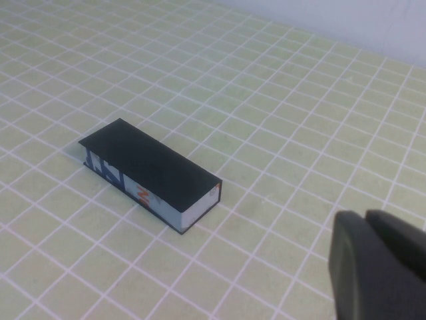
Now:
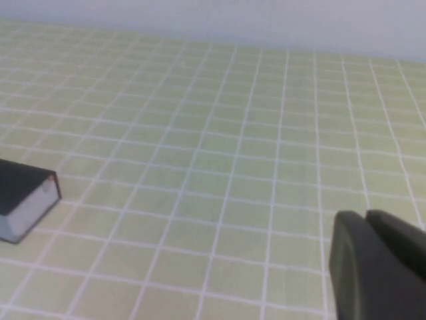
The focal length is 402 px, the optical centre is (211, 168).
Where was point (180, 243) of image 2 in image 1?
[313, 280]
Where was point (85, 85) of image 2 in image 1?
[253, 86]
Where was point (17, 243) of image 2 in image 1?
[182, 234]
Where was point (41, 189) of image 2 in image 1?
[209, 193]
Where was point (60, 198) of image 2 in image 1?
[218, 201]
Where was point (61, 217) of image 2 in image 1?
[217, 220]
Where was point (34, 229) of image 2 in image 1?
[195, 225]
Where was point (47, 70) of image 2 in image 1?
[222, 61]
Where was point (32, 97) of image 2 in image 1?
[207, 89]
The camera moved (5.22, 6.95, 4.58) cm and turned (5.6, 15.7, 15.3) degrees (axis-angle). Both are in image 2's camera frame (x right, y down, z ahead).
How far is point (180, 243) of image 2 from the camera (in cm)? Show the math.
Same point in image 1: (313, 280)
Lens distortion: small
Corrected for the turn = (313, 280) rotated by (-5.6, -15.7, -15.3) degrees = (234, 301)
Shift in y = 301 − 243 = 58 px
Pixels from centre = 301 − 168 = 133 px
Depth = (focal length × move down − pixels from centre × move ahead) / shift = (402 × 6.95 − 133 × 4.58) / 58 = (2793.9 − 609.14) / 58 = 2184.76 / 58 = 37.7 cm
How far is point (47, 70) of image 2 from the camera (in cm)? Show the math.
Same point in image 1: (222, 61)
Lens distortion: small
Corrected for the turn = (222, 61) rotated by (-5.6, -15.7, -15.3) degrees = (88, 114)
Shift in y = 114 − 70 = 44 px
Pixels from centre = 114 − 168 = -54 px
Depth = (focal length × move down − pixels from centre × move ahead) / shift = (402 × 6.95 − (-54) × 4.58) / 44 = (2793.9 − (-247.32)) / 44 = 3041.22 / 44 = 69.1 cm
